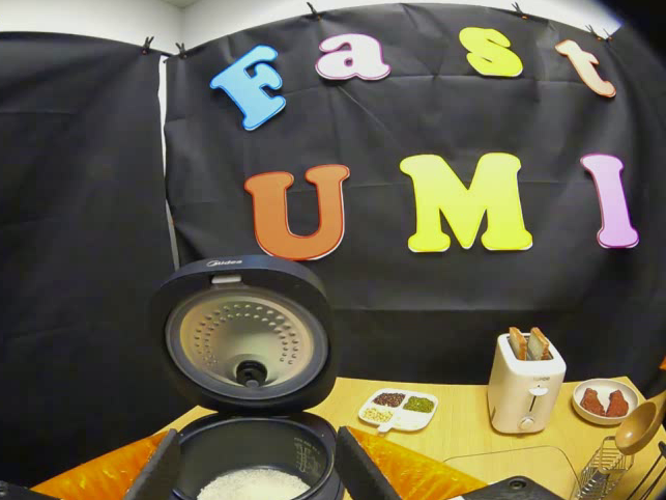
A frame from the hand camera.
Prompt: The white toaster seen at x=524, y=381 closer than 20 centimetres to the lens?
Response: no

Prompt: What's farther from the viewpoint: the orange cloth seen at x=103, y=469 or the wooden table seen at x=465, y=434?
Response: the wooden table

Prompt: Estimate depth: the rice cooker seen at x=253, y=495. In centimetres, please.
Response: approximately 30.1 centimetres

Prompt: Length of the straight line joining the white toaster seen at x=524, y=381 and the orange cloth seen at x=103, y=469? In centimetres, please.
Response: approximately 56.9 centimetres

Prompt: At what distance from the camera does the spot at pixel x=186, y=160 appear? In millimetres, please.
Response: approximately 983 millimetres

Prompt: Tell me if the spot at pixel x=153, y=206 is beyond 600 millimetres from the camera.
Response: yes

